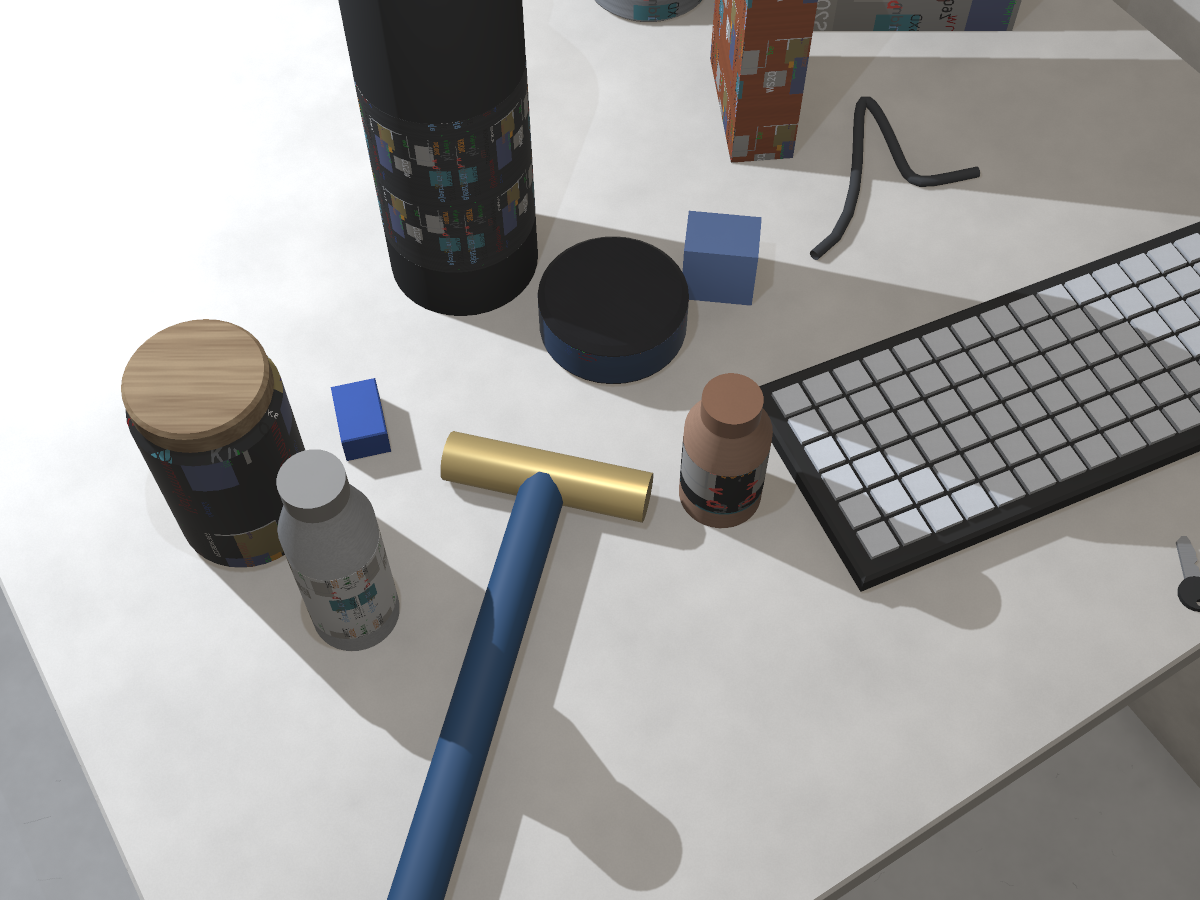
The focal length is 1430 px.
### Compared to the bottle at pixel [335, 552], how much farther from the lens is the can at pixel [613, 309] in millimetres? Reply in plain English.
Around 152 mm deeper.

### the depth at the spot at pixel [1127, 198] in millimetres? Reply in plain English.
Approximately 881 mm.

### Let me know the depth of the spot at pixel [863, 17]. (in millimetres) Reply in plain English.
It's about 949 mm away.

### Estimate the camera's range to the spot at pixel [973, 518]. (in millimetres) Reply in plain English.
Approximately 746 mm.

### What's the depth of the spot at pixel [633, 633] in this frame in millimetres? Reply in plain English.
727 mm from the camera.

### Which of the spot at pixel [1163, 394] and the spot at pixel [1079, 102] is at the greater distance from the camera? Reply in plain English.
The spot at pixel [1079, 102] lies farther out.

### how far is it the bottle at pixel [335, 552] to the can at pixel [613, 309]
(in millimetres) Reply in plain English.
Somewhere around 233 mm.

